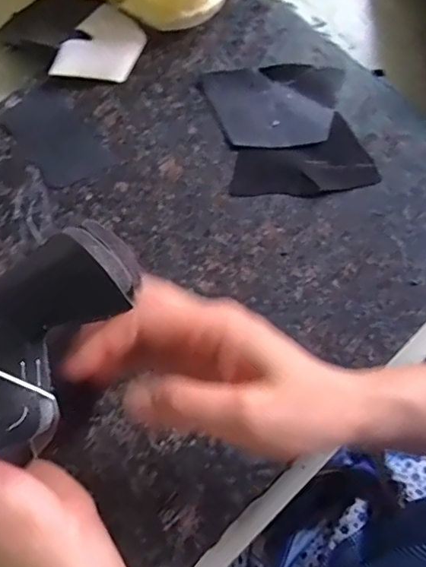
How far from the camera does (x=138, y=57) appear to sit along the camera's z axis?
0.445m

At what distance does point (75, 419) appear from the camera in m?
0.357

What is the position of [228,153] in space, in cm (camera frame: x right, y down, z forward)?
(0.9, -10.4, 43.5)

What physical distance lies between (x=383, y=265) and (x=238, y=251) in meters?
0.107

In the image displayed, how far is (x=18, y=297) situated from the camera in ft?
0.803

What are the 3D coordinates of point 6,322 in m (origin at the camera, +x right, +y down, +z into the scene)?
(-0.098, 0.019, 0.239)

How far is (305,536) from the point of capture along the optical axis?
447 millimetres

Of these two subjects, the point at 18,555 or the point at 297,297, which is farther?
the point at 297,297

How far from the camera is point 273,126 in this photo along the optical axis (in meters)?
0.442

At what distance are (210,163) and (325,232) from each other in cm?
10.4

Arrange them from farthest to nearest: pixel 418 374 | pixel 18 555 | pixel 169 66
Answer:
pixel 169 66
pixel 418 374
pixel 18 555

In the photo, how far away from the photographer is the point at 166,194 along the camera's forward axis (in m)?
0.418

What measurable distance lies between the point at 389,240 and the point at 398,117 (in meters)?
0.104

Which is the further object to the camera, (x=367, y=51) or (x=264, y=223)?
(x=367, y=51)

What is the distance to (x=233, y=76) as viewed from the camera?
1.471ft

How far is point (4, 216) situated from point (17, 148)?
0.059m

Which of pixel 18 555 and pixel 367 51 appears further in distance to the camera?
pixel 367 51

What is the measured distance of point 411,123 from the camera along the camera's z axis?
1.495 feet

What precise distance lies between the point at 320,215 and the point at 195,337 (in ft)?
0.672

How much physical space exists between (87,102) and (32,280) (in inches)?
9.19

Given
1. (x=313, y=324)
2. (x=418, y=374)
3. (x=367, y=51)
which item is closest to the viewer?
(x=418, y=374)

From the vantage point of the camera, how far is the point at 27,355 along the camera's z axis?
236mm

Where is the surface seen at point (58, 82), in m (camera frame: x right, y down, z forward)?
(-0.129, -0.166, 0.427)
